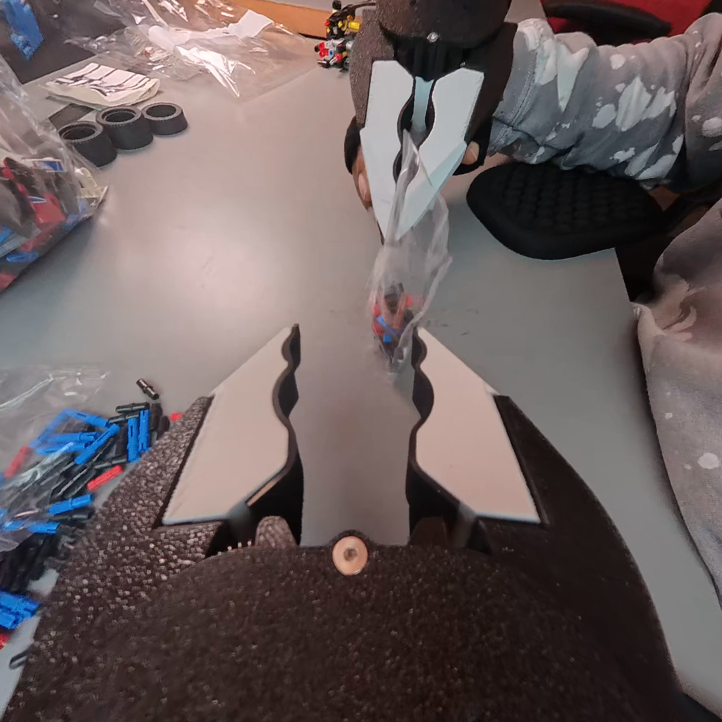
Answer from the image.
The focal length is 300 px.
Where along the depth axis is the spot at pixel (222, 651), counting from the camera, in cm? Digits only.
4.1

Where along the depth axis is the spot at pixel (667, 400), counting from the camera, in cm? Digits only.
17.8

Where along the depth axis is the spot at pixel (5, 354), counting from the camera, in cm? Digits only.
19.3

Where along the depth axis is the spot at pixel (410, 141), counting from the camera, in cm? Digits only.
15.8

